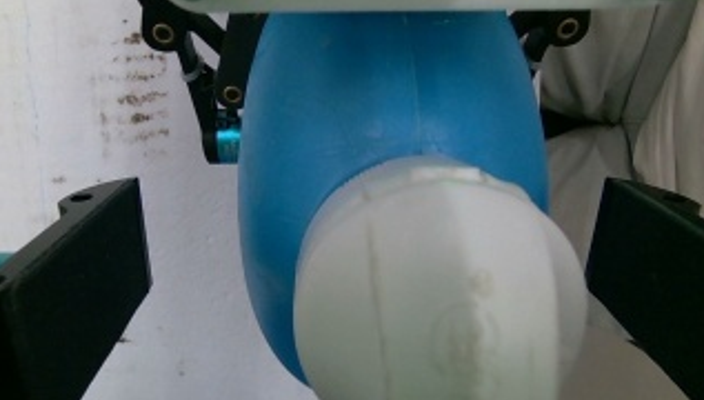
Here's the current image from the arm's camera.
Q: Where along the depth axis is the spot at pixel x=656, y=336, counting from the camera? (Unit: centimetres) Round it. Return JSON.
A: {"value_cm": 9}
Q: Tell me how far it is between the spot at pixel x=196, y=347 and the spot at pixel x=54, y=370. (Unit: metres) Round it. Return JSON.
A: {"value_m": 0.24}
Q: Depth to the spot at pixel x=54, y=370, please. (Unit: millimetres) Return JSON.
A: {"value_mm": 68}
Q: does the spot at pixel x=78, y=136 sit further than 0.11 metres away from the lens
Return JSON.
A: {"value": true}
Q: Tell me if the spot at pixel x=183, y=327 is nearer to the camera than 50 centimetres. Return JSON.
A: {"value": true}
